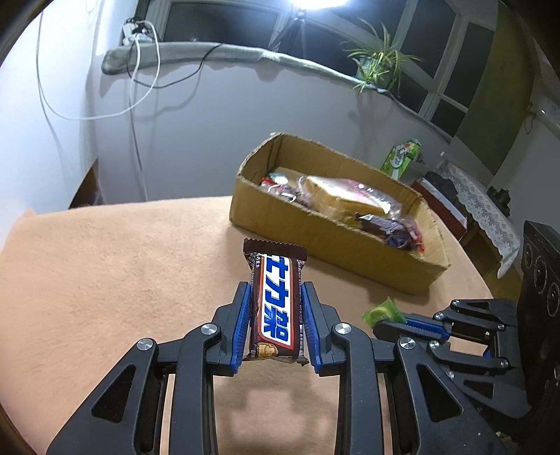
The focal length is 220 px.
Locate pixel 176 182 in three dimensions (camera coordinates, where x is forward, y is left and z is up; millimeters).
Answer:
(629, 321, 161)

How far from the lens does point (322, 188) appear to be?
0.768 ft

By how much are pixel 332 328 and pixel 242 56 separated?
0.596 meters

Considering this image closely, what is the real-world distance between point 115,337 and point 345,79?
77.3 cm

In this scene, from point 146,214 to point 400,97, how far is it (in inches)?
81.05

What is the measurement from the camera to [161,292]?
15.9 centimetres

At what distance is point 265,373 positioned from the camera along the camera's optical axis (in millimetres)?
138

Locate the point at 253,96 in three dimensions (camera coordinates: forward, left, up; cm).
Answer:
(50.7, 6.4, 37.7)

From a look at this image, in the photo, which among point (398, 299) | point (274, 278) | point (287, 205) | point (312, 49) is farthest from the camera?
point (312, 49)

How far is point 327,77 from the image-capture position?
51.0 cm

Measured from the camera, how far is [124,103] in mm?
386

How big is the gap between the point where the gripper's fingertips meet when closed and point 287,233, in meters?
0.088

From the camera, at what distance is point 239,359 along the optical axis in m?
0.072

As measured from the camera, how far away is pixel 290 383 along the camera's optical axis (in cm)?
13.6

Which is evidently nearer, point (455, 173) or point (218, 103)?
point (218, 103)

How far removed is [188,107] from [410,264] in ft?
1.954

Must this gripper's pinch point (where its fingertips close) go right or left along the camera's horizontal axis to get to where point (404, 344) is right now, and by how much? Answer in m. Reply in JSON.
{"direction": "right", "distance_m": 0.049}

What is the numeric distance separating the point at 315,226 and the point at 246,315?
11.7 cm

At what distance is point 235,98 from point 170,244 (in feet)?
1.589

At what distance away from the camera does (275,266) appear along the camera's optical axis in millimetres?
118

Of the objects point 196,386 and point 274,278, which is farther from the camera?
point 274,278

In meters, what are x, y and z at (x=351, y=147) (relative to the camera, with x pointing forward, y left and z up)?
(0.742, -0.287, 0.323)

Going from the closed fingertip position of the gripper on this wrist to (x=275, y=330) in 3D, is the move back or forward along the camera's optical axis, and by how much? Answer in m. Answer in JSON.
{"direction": "back", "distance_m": 0.037}

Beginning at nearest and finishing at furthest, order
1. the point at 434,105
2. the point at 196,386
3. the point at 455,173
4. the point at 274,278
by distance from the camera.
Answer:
the point at 196,386 < the point at 274,278 < the point at 455,173 < the point at 434,105

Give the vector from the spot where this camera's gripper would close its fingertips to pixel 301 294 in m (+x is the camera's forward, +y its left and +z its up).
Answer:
(-0.022, -0.013, 0.002)

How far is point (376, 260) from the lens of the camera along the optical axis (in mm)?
198

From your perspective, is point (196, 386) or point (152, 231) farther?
point (152, 231)
